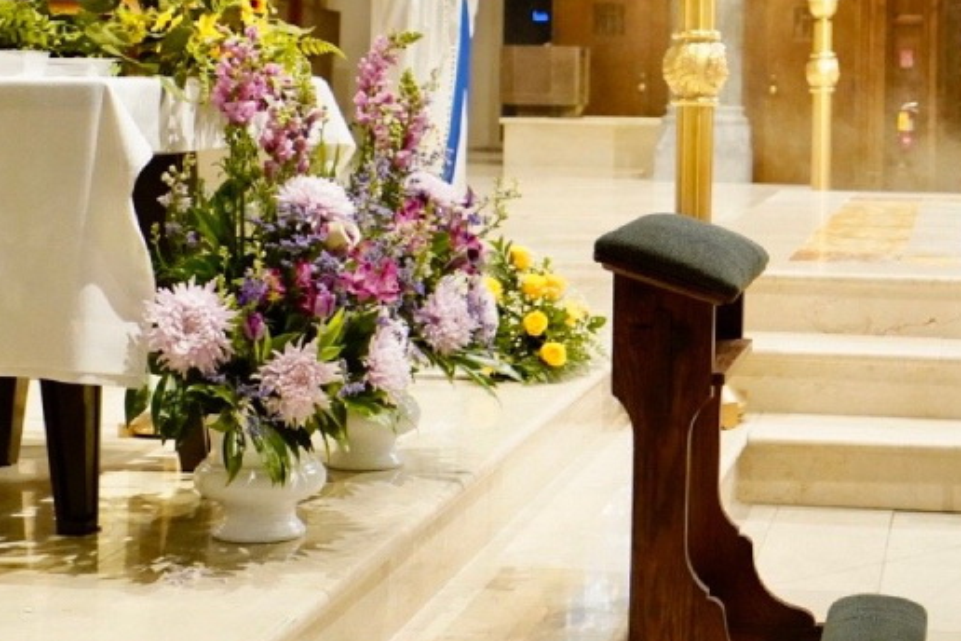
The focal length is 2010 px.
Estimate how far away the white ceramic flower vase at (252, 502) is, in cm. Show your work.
Edges: (194, 480), (325, 480)
Real span ≈ 22.6 cm
Span in the image = 325 − 194 = 131 px
Distance from the camera = focal length × real span / span in the image = 2010 × 22.6 / 131 = 346.8 cm
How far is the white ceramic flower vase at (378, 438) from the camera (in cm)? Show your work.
Edges: (326, 456), (415, 426)
Real span ≈ 19.2 cm
Span in the image = √((415 − 326)² + (456 − 426)²) = 94 px
Distance from the camera = focal length × real span / span in the image = 2010 × 19.2 / 94 = 410.6 cm
